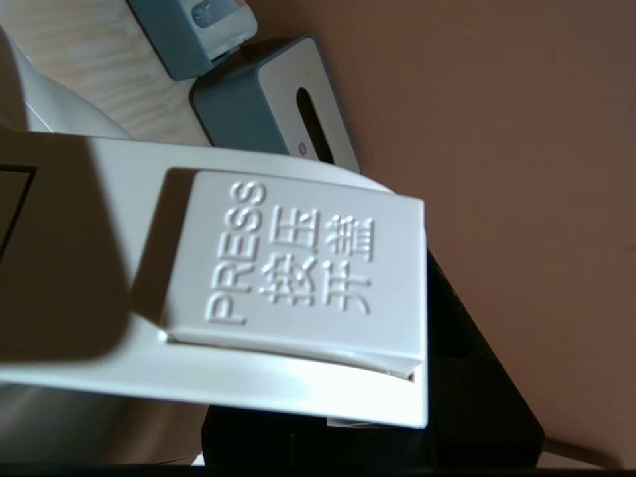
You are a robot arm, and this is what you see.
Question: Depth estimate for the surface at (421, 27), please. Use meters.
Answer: 0.373 meters

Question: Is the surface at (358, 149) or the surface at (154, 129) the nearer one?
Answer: the surface at (154, 129)

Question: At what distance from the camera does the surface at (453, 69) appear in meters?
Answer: 0.385 meters

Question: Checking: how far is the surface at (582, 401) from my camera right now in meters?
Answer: 0.593 meters

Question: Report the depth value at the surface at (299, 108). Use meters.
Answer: 0.384 meters

